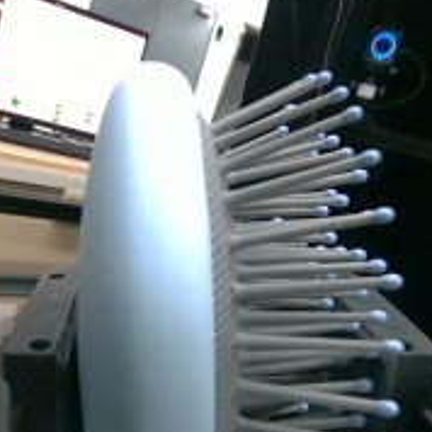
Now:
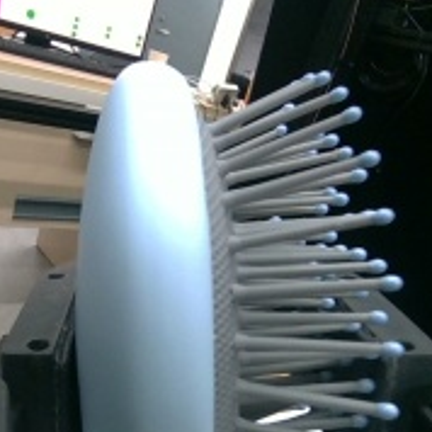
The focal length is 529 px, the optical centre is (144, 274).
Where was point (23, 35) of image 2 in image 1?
[7, 119]
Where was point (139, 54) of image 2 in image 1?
hidden
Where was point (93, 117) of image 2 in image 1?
[71, 207]
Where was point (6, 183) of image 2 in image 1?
out of view
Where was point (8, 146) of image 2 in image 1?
out of view
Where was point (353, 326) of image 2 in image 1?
on the gripper
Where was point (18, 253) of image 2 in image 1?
out of view
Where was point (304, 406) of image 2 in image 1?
moved
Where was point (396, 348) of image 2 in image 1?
on the gripper
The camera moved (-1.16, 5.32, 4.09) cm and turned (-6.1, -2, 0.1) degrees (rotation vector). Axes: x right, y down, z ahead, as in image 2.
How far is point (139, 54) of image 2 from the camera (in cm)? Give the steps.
Match in image 1: hidden, so can't triangulate
Depth ≈ 164.7 cm
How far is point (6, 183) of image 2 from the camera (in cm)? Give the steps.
Match in image 1: out of view, so can't triangulate
Depth ≈ 133.6 cm
